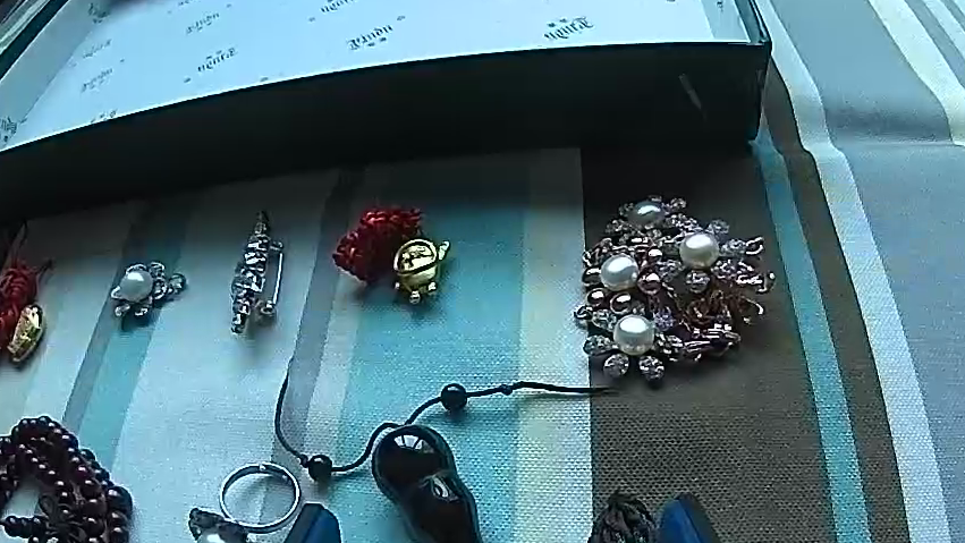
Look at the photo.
Q1. Ignore everything else; how wide is the brooch? Answer in centimeters.
A1. about 4.9 cm

Q2. camera to the black pendant distance pls
Answer in centimeters.
A2. about 13.3 cm

Q3. Please compute the straight-line distance between the black pendant located at (431, 499) and the brooch located at (669, 289). Answer in centimeters.
A3. about 7.4 cm

